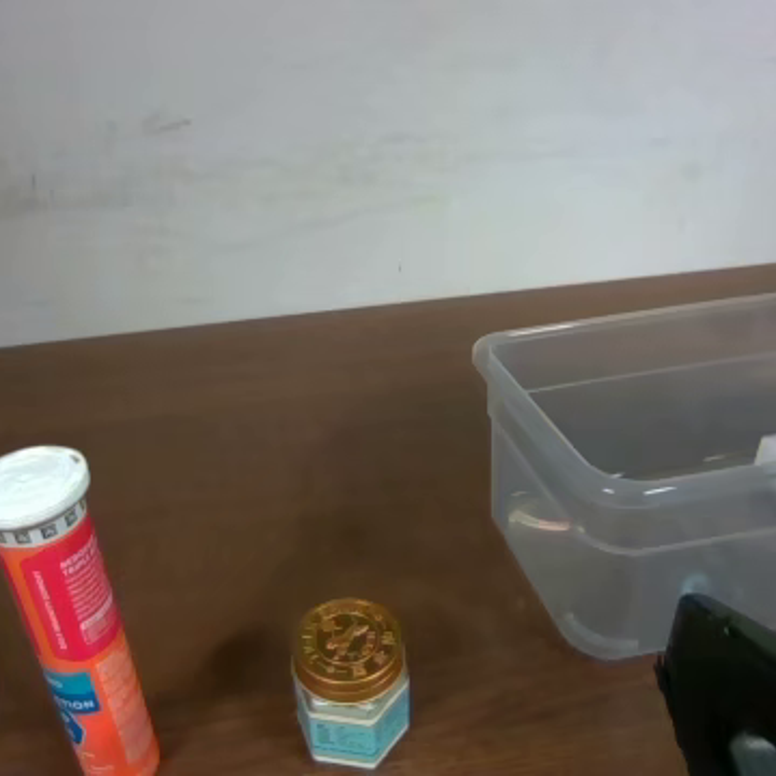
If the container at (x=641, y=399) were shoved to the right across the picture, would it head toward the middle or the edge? The edge
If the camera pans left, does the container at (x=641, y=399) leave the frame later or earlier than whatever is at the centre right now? Earlier
